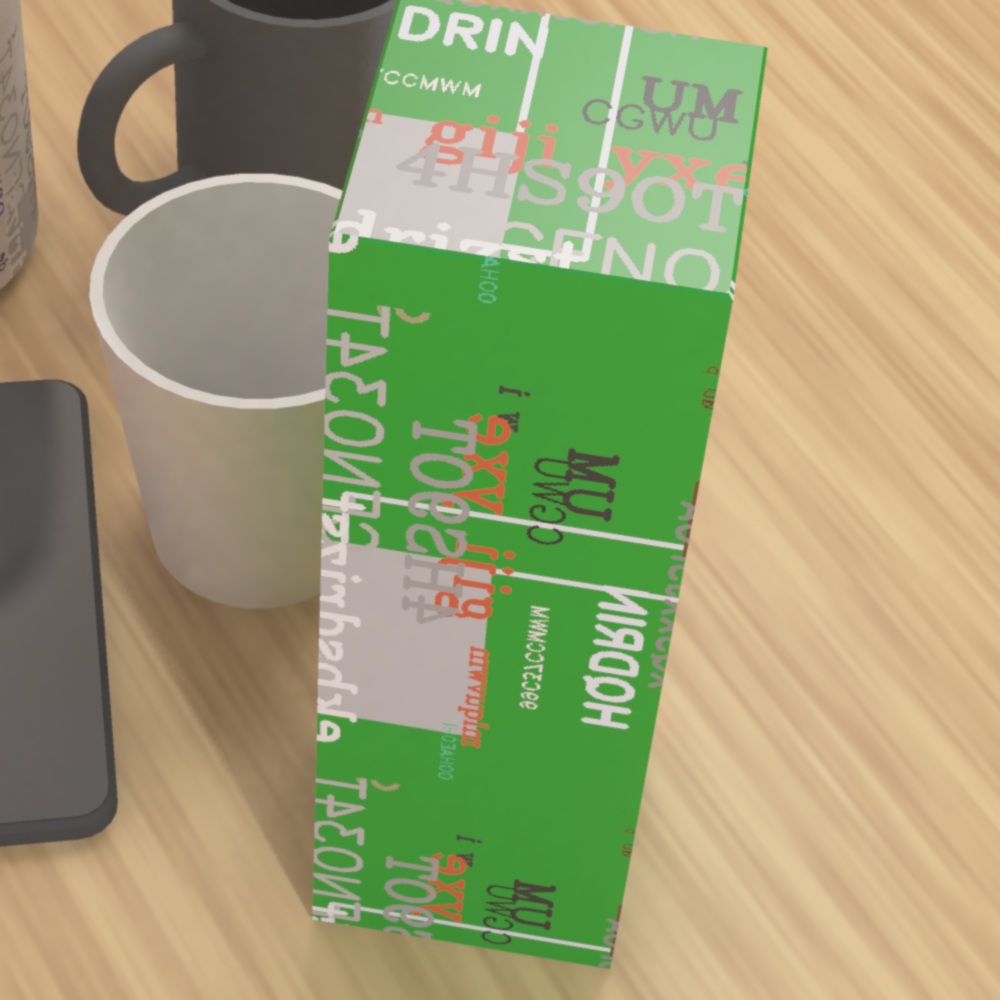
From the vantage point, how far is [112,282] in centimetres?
63.8

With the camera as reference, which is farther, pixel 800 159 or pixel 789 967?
pixel 800 159

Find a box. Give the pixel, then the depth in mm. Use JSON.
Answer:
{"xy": [515, 460], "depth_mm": 493}

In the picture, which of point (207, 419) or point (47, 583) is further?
point (47, 583)

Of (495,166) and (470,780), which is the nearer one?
(495,166)

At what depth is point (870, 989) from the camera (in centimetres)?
61.8

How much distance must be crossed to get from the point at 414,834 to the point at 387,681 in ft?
0.175

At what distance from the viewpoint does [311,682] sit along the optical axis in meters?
0.665

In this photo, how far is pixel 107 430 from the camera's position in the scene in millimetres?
715

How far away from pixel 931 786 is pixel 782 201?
20.7 centimetres

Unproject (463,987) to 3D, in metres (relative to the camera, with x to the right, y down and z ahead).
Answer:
(-0.008, 0.110, 0.612)

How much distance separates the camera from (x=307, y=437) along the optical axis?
62.0 cm

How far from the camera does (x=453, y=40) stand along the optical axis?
1.618 feet

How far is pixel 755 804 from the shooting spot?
0.650 metres

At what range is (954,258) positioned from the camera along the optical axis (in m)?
0.779

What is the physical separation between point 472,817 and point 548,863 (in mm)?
22

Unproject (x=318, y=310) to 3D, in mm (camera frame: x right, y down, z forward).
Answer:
(-45, -47, 677)

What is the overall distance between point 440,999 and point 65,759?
106 mm
